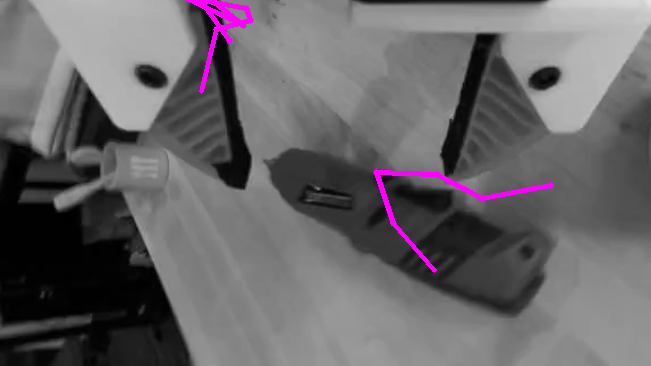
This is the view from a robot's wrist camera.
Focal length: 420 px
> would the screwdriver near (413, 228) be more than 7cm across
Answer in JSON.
{"result": false}
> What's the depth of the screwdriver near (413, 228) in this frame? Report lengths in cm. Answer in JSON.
{"result_cm": 23.2}
